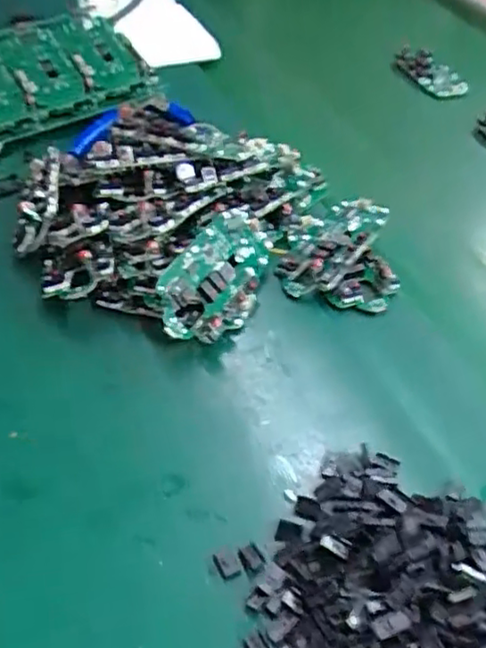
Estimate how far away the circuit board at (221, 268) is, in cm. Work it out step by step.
Edges: (265, 231), (168, 336)
Actual span ≈ 8.7 cm
Apparent span = √((265 − 168)² + (336 − 231)²) = 143 px
Focal length ≈ 650 px
Distance from the camera = focal length × actual span ÷ apparent span = 650 × 8.7 ÷ 143 = 39.5 cm
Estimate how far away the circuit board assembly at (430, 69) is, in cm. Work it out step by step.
Edges: (401, 49), (462, 96)
Actual span ≈ 8.0 cm
Apparent span = √((462 − 401)² + (96 − 49)²) = 77 px
Distance from the camera = focal length × actual span ÷ apparent span = 650 × 8.0 ÷ 77 = 67.5 cm
